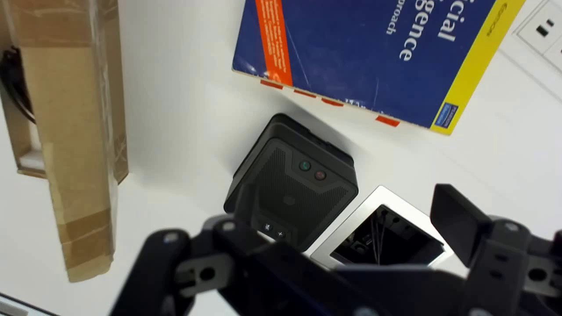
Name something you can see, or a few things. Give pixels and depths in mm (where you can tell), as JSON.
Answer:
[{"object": "tabletop", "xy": [175, 145], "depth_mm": 422}, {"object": "cardboard box", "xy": [72, 154], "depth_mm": 242}, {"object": "mute button", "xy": [268, 226], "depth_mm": 378}, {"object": "book", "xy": [360, 57], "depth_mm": 317}, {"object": "green call button", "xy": [305, 166], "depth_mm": 341}, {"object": "speaker mesh", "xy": [309, 203]}]

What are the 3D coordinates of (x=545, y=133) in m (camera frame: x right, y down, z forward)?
(0.313, -0.031, 0.386)

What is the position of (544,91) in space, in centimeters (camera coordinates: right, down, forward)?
(29.4, -7.6, 36.3)

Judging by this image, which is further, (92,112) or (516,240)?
(92,112)

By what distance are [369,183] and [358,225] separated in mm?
72

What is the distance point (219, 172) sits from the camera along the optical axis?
17.26 inches

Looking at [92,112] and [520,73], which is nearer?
[92,112]

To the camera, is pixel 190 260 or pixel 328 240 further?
pixel 328 240

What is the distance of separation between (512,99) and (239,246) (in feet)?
1.297

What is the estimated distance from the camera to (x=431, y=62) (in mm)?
314

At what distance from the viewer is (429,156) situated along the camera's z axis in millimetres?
409

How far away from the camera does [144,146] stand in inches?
16.77

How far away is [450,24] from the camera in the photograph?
30.0cm

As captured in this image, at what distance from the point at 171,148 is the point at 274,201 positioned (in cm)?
16.3

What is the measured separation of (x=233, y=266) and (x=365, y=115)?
31.6cm

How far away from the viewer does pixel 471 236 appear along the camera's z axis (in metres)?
0.127

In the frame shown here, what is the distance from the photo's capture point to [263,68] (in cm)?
32.3

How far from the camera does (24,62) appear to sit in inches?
7.86
